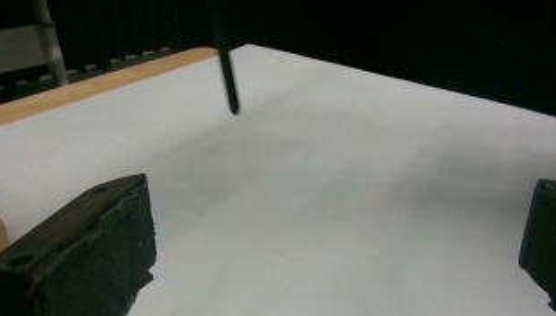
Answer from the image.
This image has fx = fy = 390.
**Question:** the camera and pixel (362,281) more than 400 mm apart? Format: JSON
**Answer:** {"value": false}

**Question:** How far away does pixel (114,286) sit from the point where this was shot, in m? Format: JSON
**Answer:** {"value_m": 0.075}

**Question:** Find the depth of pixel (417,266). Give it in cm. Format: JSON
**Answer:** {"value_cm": 23.4}

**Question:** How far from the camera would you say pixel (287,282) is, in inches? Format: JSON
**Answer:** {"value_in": 8.6}

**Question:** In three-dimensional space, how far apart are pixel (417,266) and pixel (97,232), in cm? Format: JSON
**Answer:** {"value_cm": 21.0}

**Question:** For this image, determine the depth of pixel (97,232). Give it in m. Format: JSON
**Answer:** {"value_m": 0.070}

